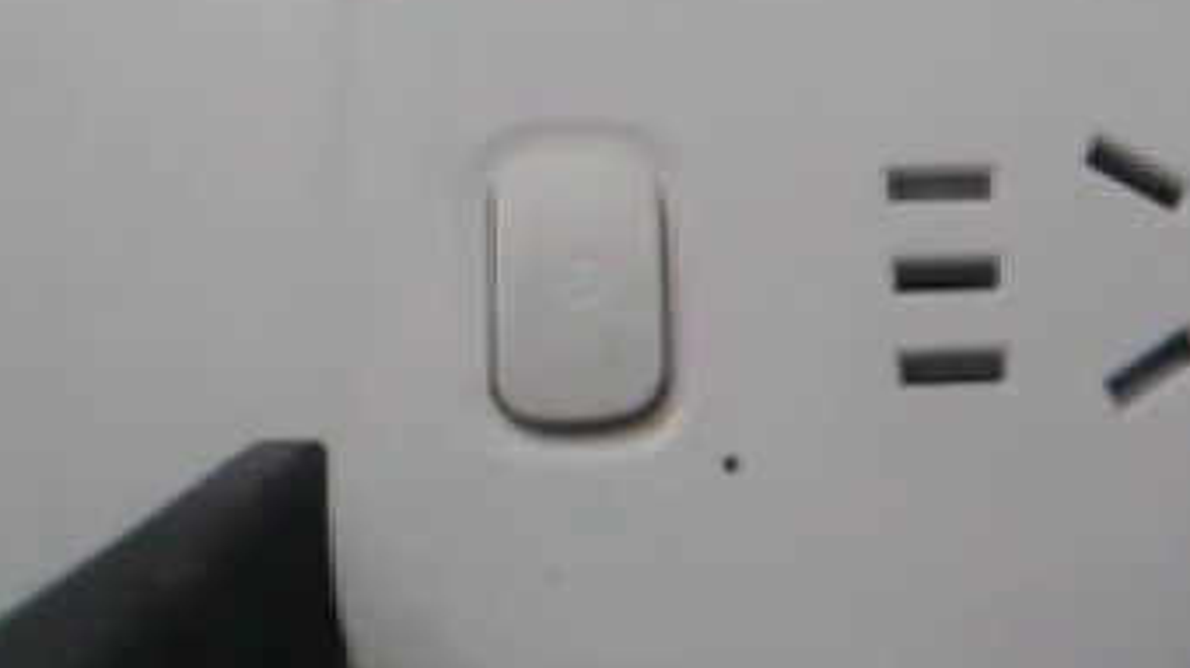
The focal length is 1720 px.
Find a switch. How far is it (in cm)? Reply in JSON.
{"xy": [582, 344], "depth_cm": 11.1}
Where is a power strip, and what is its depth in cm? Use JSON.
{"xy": [845, 403], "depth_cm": 11.3}
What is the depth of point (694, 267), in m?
0.114
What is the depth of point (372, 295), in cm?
11.2
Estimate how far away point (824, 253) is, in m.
0.115
